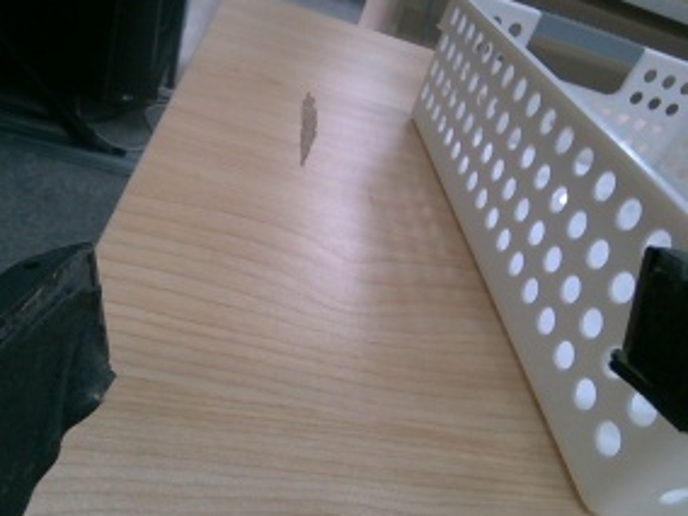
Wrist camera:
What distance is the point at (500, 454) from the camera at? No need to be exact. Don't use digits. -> Sixteen centimetres
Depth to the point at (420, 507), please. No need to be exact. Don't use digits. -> Fourteen centimetres
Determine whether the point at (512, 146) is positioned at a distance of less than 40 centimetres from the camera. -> Yes
